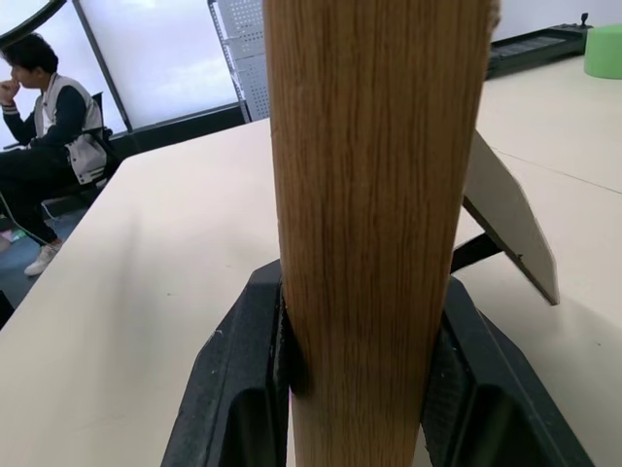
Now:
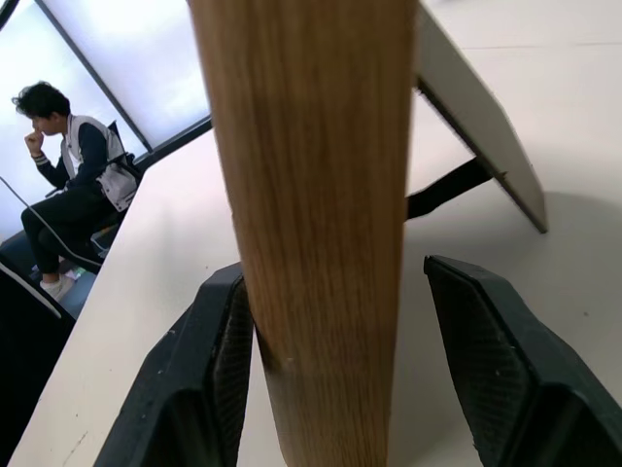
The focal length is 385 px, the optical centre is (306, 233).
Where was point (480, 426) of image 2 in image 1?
on the gripper
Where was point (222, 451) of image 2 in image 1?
on the gripper
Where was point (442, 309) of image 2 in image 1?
on the gripper
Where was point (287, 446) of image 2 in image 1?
out of view
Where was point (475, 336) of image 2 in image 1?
on the gripper
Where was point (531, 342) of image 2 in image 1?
on the gripper
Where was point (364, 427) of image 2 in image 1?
out of view
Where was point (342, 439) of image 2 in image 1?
out of view
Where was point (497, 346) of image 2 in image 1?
on the gripper
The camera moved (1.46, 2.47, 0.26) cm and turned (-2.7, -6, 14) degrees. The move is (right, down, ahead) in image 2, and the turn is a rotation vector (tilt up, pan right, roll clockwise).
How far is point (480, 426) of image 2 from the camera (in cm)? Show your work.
Match in image 1: it moves with the camera, so can't triangulate
Depth by eye ≈ 7.2 cm
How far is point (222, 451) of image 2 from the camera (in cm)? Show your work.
Match in image 1: it moves with the camera, so can't triangulate
Depth by eye ≈ 6.4 cm
